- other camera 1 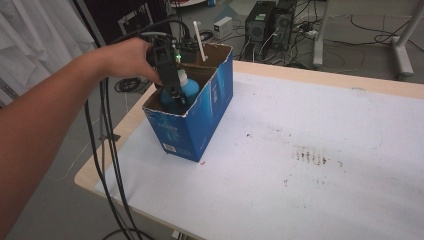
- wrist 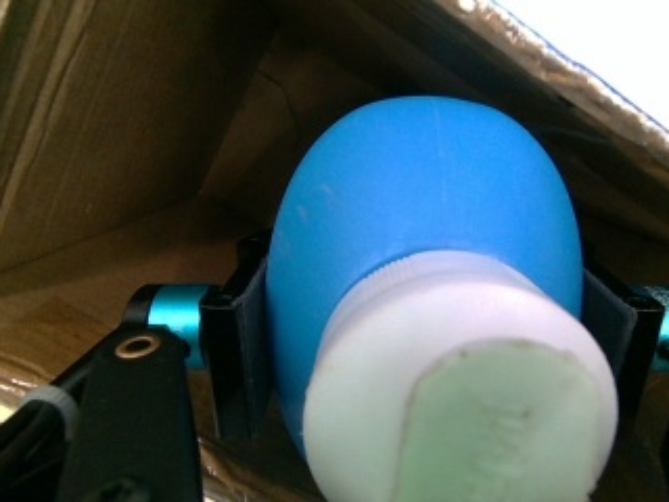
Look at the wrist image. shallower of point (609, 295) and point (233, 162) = point (609, 295)
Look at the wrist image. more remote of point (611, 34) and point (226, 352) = point (611, 34)
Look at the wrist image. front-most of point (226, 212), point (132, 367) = point (132, 367)
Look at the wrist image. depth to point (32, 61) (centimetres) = 8
